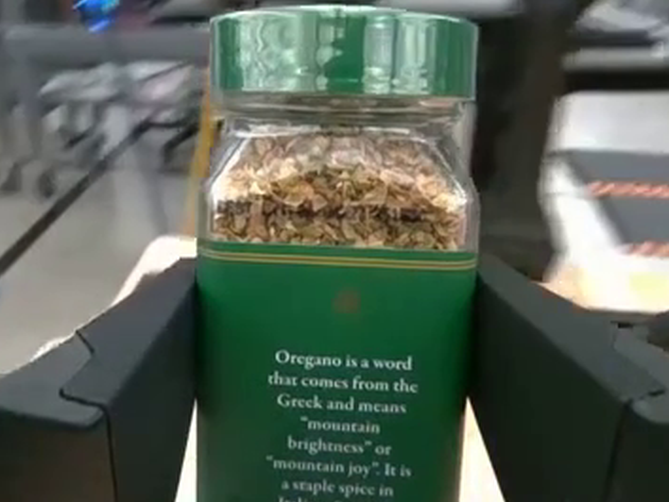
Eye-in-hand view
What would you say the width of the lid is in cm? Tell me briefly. Approximately 1.2 centimetres.
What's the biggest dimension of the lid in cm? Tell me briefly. 4.0 centimetres, roughly.
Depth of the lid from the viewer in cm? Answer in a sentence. The depth is 8.5 centimetres.
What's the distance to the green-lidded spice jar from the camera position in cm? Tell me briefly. Maybe 8.7 centimetres.
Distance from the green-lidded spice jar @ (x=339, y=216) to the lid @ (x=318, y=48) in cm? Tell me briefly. roughly 2.4 centimetres
